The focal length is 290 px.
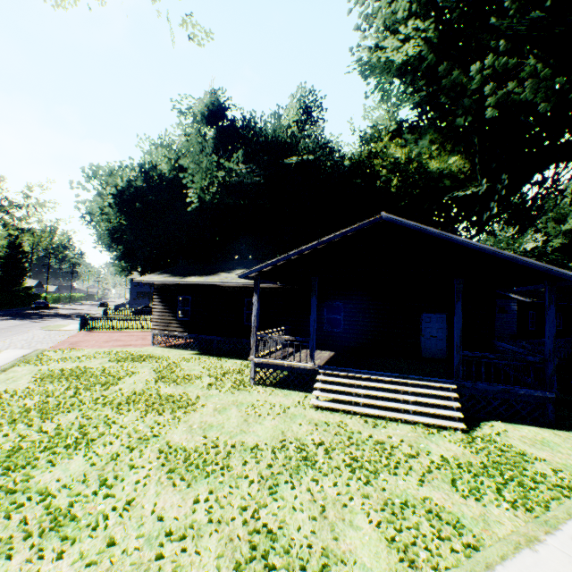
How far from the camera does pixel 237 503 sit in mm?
4879

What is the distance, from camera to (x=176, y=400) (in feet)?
31.4

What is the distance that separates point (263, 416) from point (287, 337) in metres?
3.50

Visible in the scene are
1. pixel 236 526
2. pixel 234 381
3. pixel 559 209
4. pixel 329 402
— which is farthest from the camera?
pixel 559 209

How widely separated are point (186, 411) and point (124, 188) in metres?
19.4

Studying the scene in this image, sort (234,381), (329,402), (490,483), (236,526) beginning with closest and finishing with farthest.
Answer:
(236,526)
(490,483)
(329,402)
(234,381)

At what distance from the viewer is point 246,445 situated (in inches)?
269

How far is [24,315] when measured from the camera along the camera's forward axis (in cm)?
4006

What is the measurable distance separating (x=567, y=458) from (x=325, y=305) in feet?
35.2

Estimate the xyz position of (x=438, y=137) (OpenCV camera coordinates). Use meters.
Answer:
(11.98, -11.70, 22.48)

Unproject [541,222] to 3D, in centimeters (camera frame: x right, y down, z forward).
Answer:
(5046, -1264, 5656)

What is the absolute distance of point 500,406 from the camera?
10.3m

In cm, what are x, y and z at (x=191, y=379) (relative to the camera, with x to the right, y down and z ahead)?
(-395, 391, 1198)

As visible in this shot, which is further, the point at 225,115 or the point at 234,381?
the point at 225,115

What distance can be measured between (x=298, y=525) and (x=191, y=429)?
13.4 ft

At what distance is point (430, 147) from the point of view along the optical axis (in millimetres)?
23219

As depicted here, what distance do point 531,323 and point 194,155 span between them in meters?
37.7

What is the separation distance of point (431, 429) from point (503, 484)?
2.57 metres

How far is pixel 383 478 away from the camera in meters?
5.68

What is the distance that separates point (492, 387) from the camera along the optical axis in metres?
9.06

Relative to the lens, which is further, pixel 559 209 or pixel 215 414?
pixel 559 209

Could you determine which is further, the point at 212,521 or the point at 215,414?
the point at 215,414

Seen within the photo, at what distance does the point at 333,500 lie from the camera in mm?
5051
